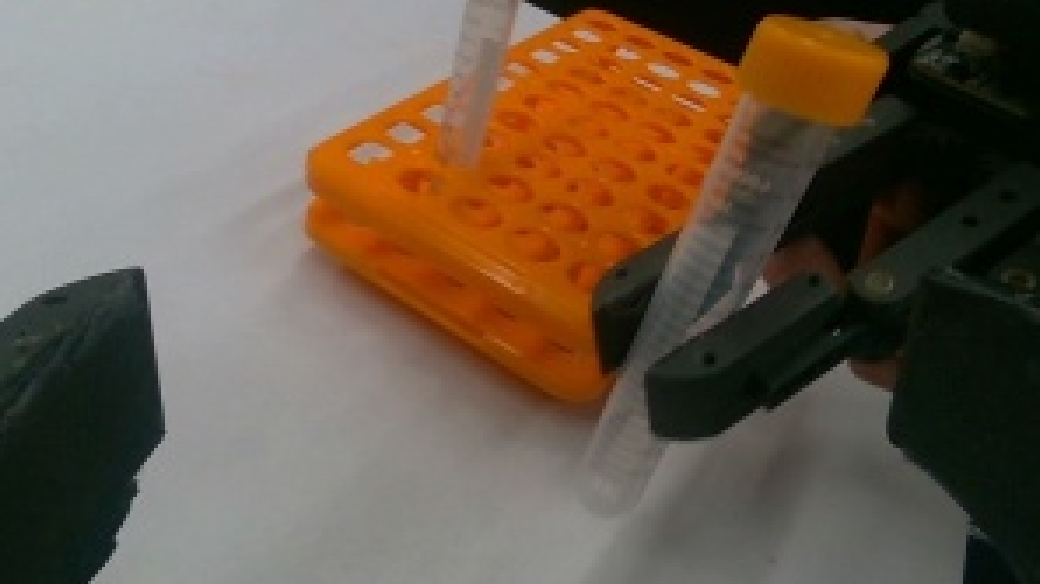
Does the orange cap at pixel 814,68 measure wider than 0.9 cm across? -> yes
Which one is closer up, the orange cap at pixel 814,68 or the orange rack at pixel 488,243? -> For the orange cap at pixel 814,68 versus the orange rack at pixel 488,243, closer to the camera is the orange cap.
